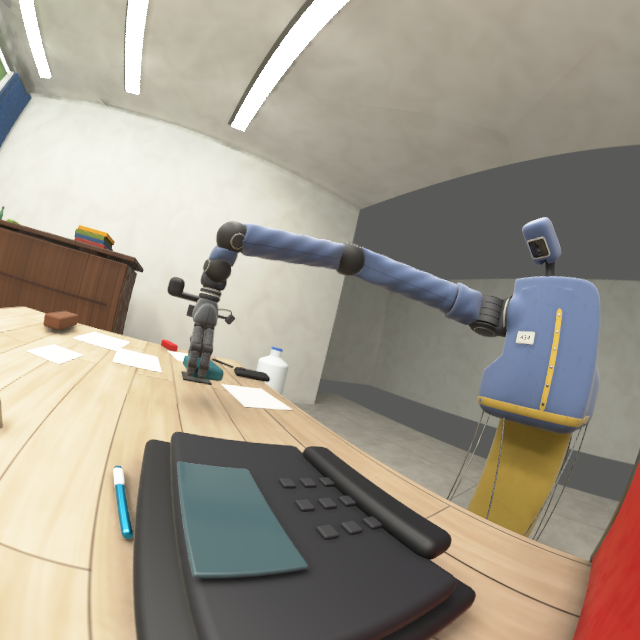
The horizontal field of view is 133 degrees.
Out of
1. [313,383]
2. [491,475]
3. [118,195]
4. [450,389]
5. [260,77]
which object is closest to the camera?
[491,475]

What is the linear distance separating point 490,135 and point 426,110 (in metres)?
0.691

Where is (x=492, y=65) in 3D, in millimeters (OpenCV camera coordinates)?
(1322, -1951, 1146)

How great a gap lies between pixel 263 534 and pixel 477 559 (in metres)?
0.317

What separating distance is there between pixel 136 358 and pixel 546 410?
141.3 centimetres

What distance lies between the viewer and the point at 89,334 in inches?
38.88

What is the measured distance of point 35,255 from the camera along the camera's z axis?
121.1 cm

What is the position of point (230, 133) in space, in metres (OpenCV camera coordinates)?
(-1.166, -2.429, 2.879)

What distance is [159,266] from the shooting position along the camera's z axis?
112.82 inches

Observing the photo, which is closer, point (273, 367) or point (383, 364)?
point (273, 367)

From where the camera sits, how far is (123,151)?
2390mm

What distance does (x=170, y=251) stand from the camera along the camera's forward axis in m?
2.921

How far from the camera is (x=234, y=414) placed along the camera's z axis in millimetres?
704

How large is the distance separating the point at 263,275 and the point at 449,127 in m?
2.875

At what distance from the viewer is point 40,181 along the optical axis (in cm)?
180.9

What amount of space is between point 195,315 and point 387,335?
25.718ft

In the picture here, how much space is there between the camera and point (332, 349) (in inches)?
289.07

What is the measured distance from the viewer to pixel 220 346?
10.988ft

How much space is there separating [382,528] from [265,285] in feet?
11.646

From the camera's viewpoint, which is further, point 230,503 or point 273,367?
point 273,367

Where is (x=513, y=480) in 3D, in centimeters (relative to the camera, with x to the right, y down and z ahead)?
(72.4, 60.1, 72.5)

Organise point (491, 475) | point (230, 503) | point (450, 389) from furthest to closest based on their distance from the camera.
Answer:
point (450, 389) > point (491, 475) > point (230, 503)
